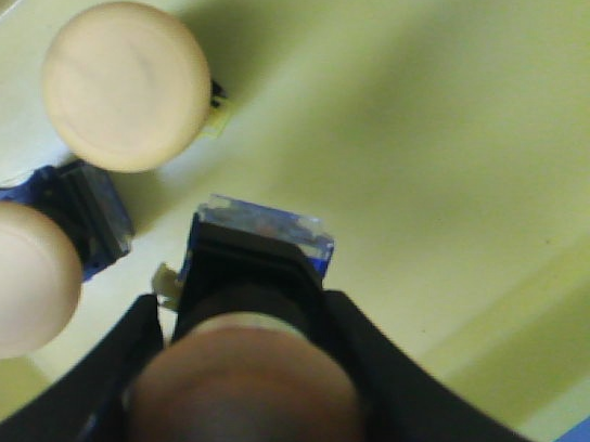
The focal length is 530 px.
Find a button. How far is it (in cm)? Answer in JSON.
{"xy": [249, 392], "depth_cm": 7.1}
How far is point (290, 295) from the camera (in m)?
0.108
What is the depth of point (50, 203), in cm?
16.3
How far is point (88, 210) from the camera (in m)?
0.169
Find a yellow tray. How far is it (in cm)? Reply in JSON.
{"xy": [415, 126], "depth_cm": 20.0}
